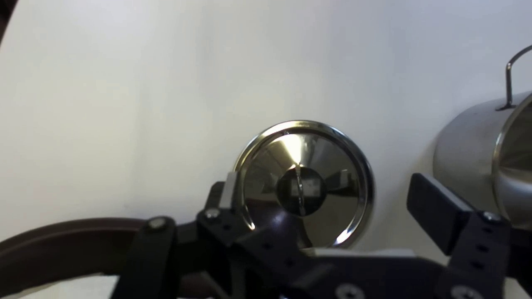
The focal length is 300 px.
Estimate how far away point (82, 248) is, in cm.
20.0
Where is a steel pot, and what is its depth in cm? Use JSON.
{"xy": [483, 154], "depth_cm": 15.6}
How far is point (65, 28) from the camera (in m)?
0.24
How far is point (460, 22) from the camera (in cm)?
21.3
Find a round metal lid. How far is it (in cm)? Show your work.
Pixel: (305, 189)
Edges: (239, 157), (371, 208)
Size in pixels = sqrt((371 - 239)^2 + (208 - 157)^2) = 142 px
Physical size: about 9.9 cm
Distance = focal length * physical size / size in pixels = 300 * 9.9 / 142 = 20.9 cm
